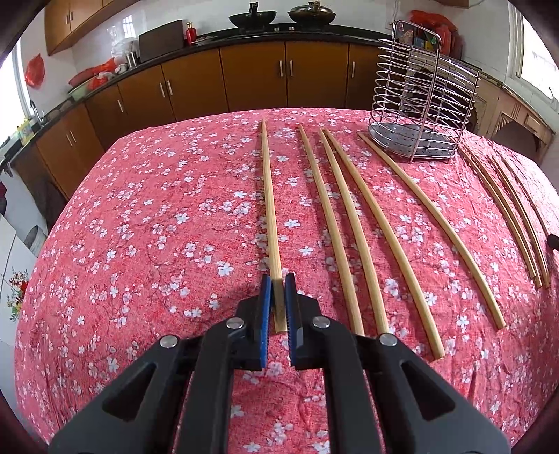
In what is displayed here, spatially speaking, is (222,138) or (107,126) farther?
(107,126)

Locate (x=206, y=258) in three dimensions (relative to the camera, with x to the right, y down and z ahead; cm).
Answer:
(-5.0, 2.1, 14.2)

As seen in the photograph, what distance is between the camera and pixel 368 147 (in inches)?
8.86

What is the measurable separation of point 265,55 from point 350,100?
0.599 m

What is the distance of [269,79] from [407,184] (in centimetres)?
121.2

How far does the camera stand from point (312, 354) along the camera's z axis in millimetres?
66

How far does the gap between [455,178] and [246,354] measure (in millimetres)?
278

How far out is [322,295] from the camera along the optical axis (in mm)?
122

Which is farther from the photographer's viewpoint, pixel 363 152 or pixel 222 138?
pixel 222 138

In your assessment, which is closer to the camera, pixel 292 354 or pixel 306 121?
pixel 292 354

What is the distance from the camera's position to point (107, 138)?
1184mm

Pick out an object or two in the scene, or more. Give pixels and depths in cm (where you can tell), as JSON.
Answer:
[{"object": "pink floral tablecloth", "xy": [157, 209], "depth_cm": 17.5}, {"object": "wire utensil holder", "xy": [423, 101]}]

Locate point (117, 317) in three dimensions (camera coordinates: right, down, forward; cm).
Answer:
(-11.4, 6.4, 11.1)

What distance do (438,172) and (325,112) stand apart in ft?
0.607

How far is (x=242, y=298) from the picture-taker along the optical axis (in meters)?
0.123

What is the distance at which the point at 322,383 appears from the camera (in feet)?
0.292

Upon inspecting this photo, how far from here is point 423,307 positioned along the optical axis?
0.105 metres

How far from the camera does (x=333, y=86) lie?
1.082m
